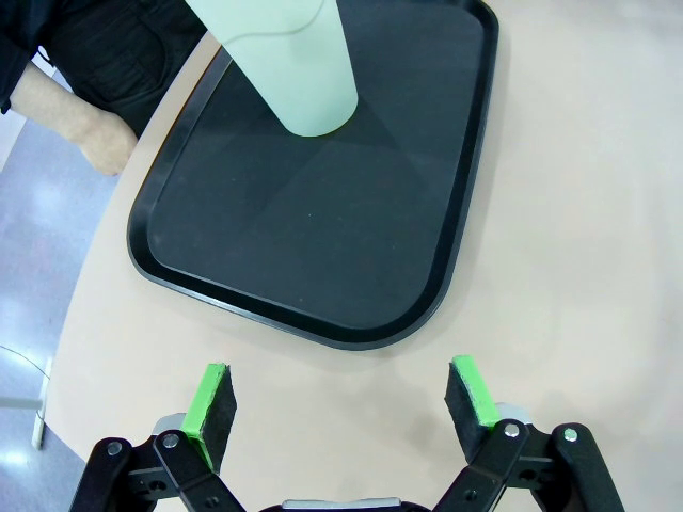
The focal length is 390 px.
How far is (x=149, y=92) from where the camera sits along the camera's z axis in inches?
16.31

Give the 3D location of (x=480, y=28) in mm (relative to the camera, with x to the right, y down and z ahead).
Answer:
(127, -212, 290)

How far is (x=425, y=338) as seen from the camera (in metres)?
0.230

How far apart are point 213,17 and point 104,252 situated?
0.805ft

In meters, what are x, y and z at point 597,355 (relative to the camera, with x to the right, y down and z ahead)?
(0.159, 0.058, 0.199)

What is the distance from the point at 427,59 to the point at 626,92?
0.180m

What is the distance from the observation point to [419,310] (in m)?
0.227

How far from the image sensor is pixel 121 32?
0.345 meters

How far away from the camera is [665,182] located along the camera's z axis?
215 millimetres

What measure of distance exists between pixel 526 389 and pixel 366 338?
0.103m

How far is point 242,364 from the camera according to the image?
25.3 centimetres

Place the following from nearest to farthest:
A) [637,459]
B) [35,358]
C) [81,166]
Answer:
[637,459]
[35,358]
[81,166]

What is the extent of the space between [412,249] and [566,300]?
10.6cm

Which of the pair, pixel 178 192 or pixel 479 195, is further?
pixel 178 192

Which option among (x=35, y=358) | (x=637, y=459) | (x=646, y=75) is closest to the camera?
(x=637, y=459)

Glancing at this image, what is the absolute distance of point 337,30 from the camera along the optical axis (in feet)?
0.701

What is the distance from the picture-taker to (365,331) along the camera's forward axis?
23.6 cm

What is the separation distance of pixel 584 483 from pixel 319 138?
27.7 cm

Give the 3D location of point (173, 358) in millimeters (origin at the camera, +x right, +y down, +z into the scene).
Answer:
(-126, 73, 267)

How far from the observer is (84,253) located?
146.8cm

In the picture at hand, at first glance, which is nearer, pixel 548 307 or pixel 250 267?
pixel 548 307

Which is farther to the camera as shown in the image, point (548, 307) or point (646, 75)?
point (646, 75)

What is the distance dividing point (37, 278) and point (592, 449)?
2.158m
